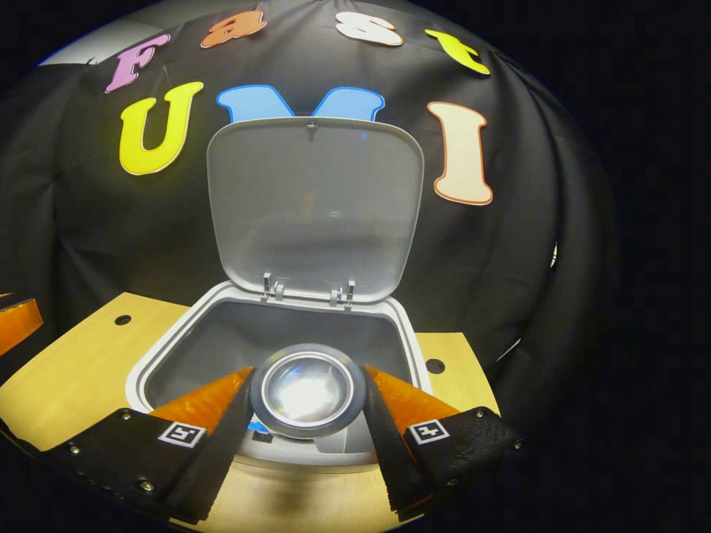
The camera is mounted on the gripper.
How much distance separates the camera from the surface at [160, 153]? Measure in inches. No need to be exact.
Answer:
roughly 14 inches
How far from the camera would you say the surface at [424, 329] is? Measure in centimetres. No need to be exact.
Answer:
roughly 62 centimetres
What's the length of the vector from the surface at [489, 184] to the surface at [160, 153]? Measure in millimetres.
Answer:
roughly 775 millimetres
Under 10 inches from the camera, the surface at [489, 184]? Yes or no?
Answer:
no
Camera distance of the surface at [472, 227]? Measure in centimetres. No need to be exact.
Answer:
roughly 51 centimetres
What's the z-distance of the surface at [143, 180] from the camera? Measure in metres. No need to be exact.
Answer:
roughly 0.39 metres
